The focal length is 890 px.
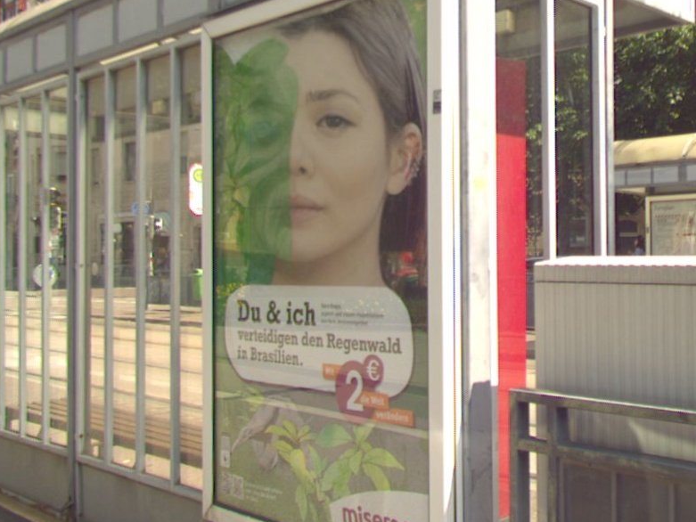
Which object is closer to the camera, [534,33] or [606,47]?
[534,33]

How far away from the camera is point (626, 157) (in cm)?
296

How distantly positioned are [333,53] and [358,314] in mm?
15004

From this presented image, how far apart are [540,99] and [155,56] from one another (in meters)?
1.94

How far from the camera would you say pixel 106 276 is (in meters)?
4.23

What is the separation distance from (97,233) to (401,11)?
202cm

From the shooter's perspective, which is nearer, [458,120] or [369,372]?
[458,120]

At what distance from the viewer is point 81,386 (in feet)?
35.7

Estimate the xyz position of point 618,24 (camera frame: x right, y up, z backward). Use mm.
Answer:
(946, 805, -2996)

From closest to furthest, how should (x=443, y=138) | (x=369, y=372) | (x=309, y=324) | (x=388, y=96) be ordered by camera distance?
(x=443, y=138) → (x=388, y=96) → (x=369, y=372) → (x=309, y=324)

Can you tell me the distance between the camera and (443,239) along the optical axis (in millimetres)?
2498

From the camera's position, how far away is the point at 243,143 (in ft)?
10.7

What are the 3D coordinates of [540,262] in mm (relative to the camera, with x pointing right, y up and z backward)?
(614, -6, -2786)

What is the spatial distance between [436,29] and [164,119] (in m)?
1.54

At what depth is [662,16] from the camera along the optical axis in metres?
3.36

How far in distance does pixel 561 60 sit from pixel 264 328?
48.1 ft

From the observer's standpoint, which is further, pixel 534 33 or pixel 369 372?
pixel 369 372

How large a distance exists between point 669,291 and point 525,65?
2.94 feet

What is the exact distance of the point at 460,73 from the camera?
99.0 inches

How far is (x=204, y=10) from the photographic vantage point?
3.31 metres

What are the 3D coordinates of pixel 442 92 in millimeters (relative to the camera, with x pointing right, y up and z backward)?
(272, 468, -2514)

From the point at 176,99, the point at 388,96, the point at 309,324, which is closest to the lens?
the point at 388,96

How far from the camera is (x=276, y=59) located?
123 inches
